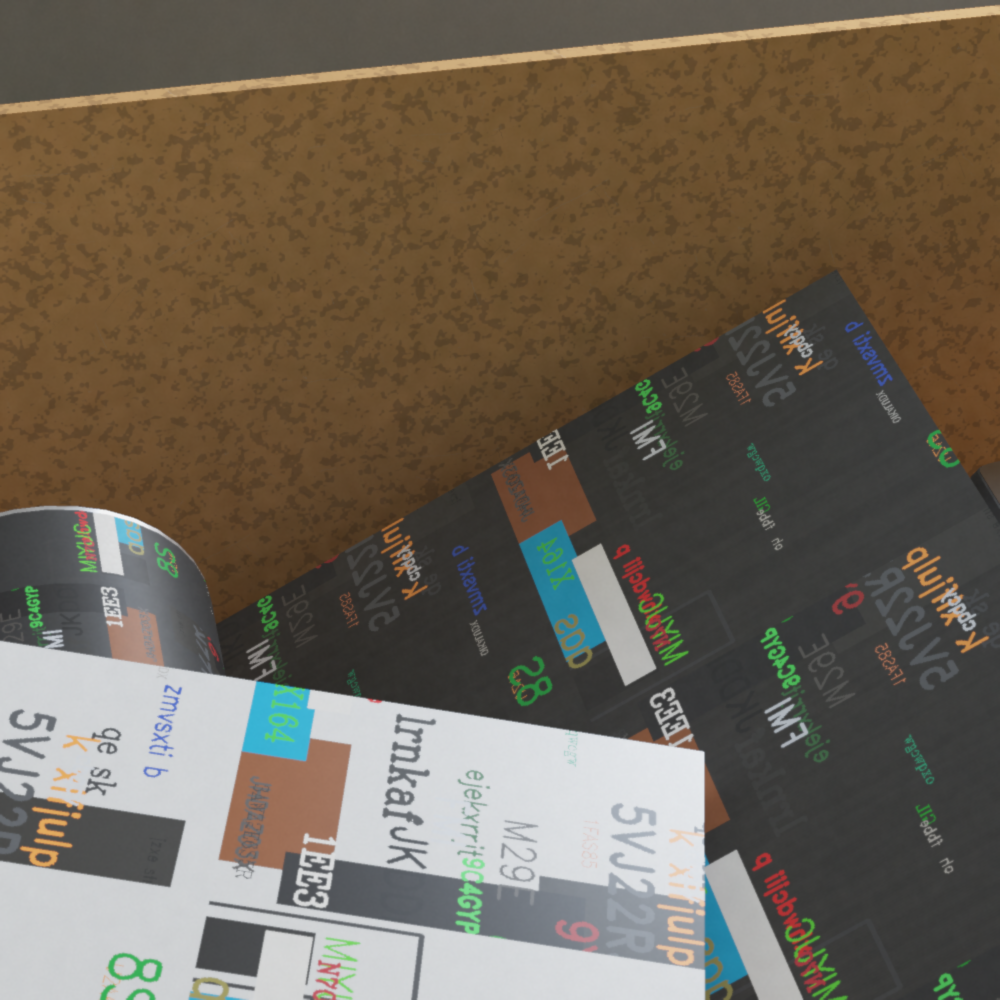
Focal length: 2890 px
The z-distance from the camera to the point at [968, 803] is 484 mm.
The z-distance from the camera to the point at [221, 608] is 660 mm.
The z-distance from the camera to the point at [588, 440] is 599 mm.
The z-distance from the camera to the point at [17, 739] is 479 mm.
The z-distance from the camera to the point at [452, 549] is 596 mm.
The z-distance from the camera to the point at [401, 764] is 489 mm.
